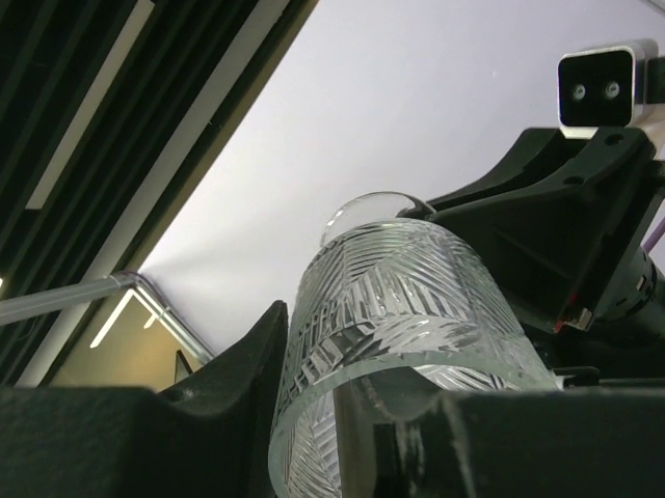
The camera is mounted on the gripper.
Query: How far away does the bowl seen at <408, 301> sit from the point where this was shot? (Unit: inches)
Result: It's 4.1 in away.
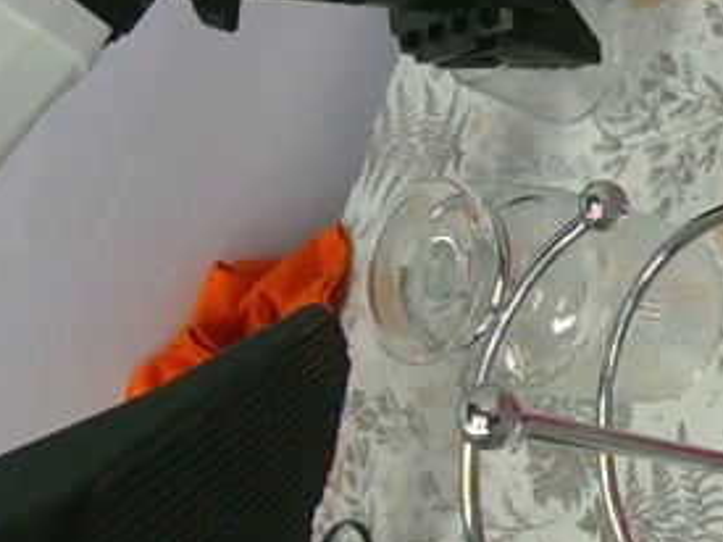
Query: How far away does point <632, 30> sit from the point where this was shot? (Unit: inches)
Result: It's 26.4 in away.
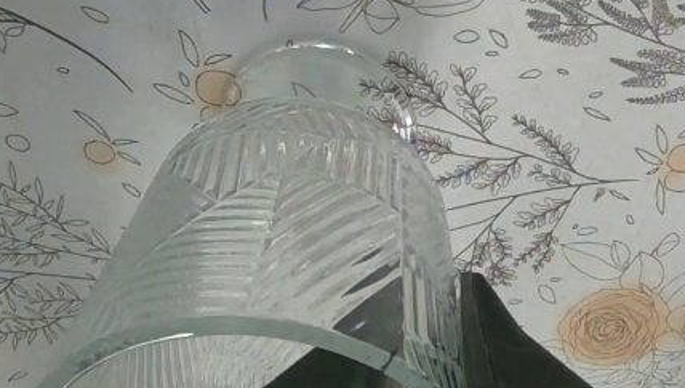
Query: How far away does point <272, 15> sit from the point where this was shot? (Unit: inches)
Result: It's 7.3 in away.
